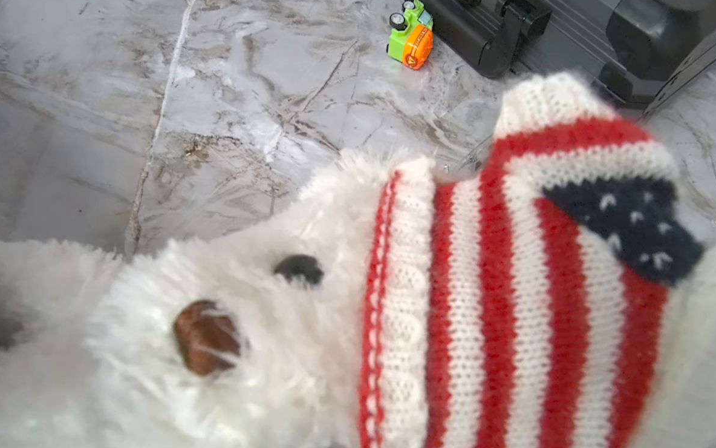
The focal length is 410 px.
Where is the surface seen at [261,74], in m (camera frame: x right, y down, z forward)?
(-0.080, -0.118, 0.367)

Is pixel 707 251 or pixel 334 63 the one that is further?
pixel 334 63

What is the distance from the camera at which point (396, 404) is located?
0.283 ft

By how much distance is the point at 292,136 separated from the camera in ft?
1.09

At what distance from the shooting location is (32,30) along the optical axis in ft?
1.33

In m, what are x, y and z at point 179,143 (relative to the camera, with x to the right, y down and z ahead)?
(-0.137, -0.057, 0.334)

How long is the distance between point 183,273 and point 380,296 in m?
0.05

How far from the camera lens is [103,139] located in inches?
13.35

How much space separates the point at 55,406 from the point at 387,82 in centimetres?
31.0

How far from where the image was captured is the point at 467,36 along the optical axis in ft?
1.14

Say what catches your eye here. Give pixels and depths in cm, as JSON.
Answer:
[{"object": "striped sweater", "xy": [524, 345], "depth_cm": 8.9}]

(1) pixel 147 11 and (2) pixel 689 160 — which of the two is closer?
(2) pixel 689 160

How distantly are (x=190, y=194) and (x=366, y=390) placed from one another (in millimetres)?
260

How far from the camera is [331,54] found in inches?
14.83

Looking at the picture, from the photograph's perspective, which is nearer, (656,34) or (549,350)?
(549,350)

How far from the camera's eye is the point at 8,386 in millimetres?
119

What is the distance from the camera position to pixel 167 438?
9.6cm

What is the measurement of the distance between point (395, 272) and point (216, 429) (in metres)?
0.06
